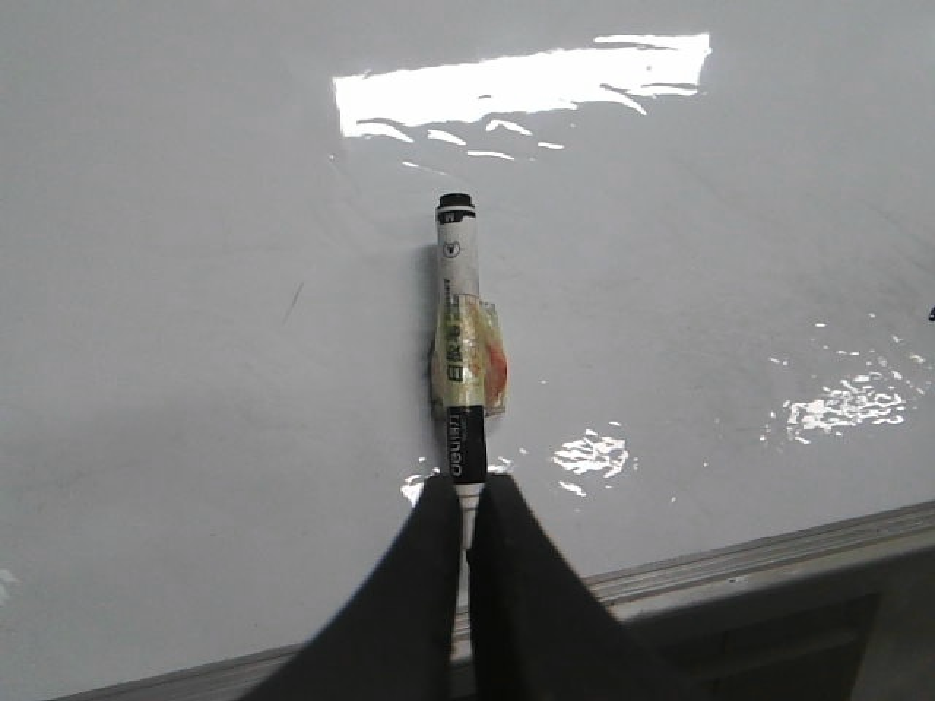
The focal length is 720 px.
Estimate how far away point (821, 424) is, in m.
0.310
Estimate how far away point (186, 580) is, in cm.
25.7
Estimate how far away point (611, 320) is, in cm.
30.2
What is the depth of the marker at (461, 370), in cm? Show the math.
Physical span ≈ 1.6 cm
Edges: (440, 371), (484, 370)
Apparent span = √((484 − 440)² + (371 − 370)²) = 44 px
Depth = focal length × physical span / apparent span = 720 × 1.6 / 44 = 26.2 cm
